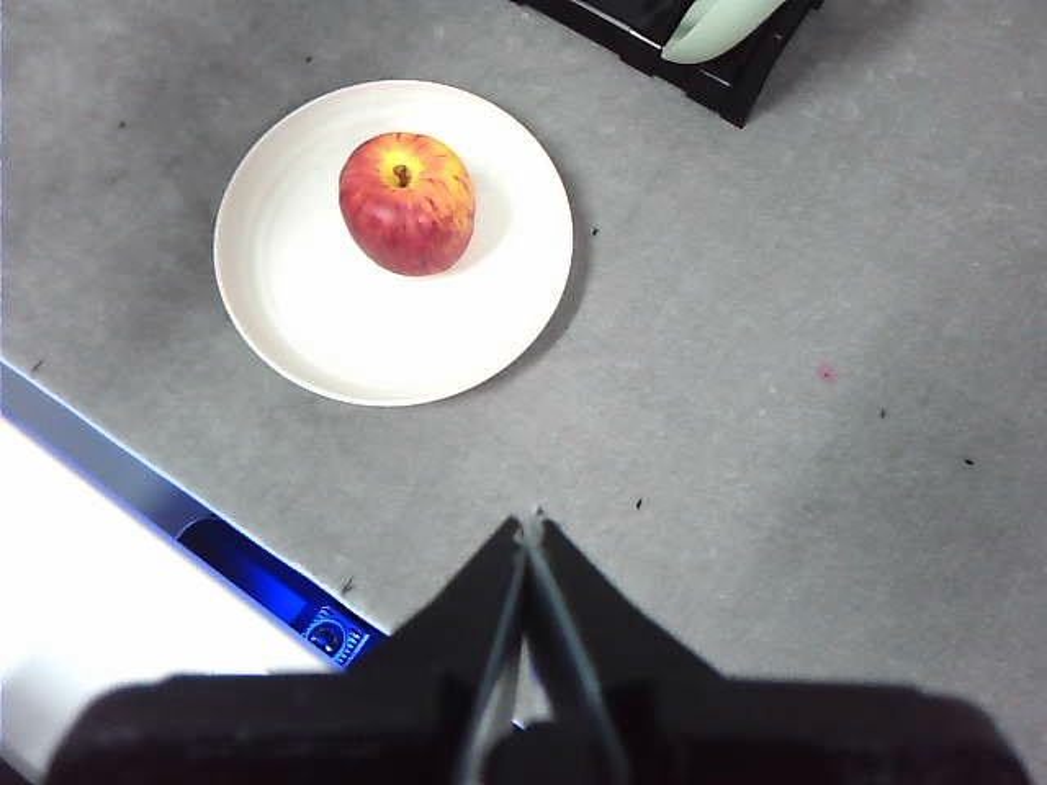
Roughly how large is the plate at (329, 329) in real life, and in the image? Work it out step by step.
Real size ≈ 20.3 cm
Edges: (213, 243), (573, 243)
Apparent size = 573 − 213 = 360 px
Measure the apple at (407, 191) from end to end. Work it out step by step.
Real size ≈ 7.3 cm
Edges: (407, 133), (407, 275)
Apparent size = 275 − 133 = 142 px
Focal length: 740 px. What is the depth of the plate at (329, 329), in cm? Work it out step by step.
Depth = focal length × real size ÷ apparent size = 740 × 20.3 ÷ 360 = 41.7 cm
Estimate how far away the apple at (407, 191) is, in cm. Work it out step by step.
Depth = focal length × real size ÷ apparent size = 740 × 7.3 ÷ 142 = 38.0 cm
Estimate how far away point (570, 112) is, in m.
0.47
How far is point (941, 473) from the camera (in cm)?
41.3
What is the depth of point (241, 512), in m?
0.40
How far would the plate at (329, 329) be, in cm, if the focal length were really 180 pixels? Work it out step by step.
Depth = focal length × real size ÷ apparent size = 180 × 20.3 ÷ 360 = 10.2 cm
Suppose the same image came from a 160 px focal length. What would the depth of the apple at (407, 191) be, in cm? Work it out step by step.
Depth = focal length × real size ÷ apparent size = 160 × 7.3 ÷ 142 = 8.2 cm
